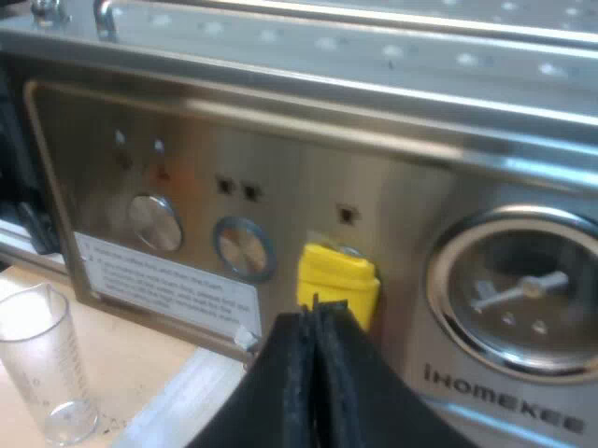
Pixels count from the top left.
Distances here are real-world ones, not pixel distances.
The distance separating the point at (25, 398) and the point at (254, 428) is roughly 0.374 metres.
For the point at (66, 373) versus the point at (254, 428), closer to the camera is the point at (254, 428).
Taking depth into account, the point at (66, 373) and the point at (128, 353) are 0.108 metres apart.
